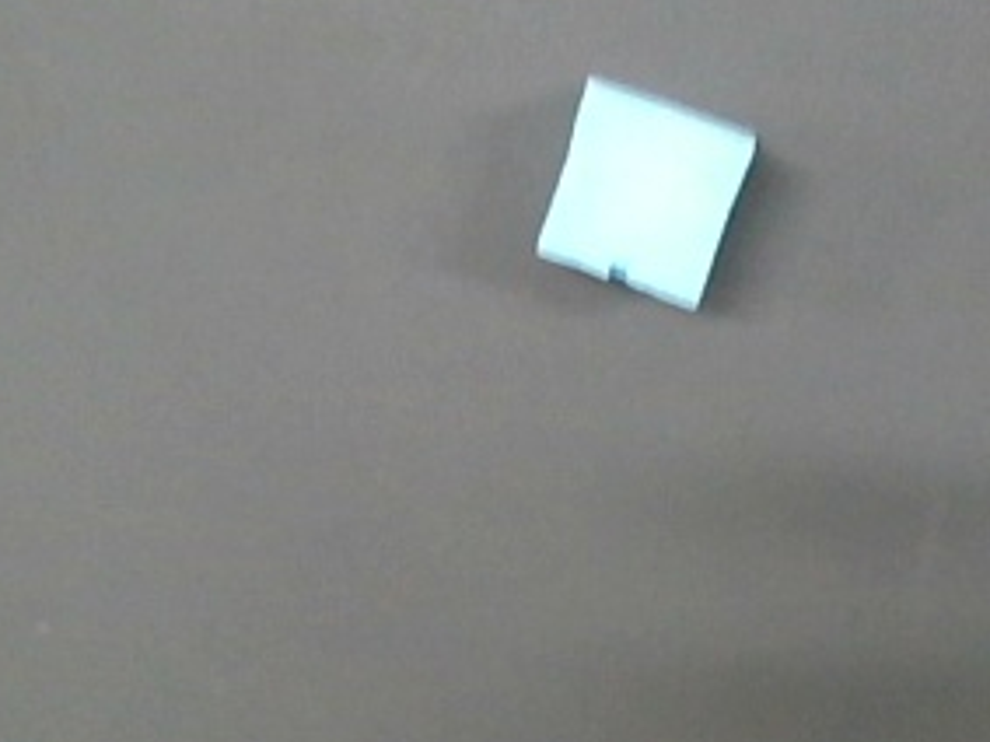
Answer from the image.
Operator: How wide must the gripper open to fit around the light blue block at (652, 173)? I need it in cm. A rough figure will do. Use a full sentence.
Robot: A grasp on the light blue block at (652, 173) requires a jaw opening of about 6 cm.
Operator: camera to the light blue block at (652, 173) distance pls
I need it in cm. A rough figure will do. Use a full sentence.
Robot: From where the picture was taken, the light blue block at (652, 173) is about 47 cm away.
